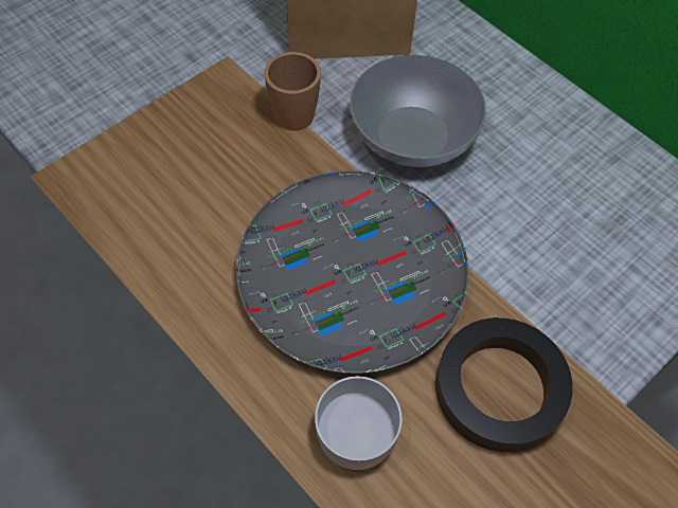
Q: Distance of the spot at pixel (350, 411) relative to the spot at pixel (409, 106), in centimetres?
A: 35 cm
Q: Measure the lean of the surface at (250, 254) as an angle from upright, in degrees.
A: 63°
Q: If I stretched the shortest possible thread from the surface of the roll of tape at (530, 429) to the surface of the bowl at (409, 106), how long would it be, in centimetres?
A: 16 cm
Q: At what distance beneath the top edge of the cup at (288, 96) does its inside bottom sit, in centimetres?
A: 6 cm
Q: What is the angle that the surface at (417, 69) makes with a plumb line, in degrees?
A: 22°
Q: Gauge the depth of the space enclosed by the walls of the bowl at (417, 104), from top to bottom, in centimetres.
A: 4 cm
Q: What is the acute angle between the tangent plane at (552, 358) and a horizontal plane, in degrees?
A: 0°
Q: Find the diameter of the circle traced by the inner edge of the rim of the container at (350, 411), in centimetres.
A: 7 cm
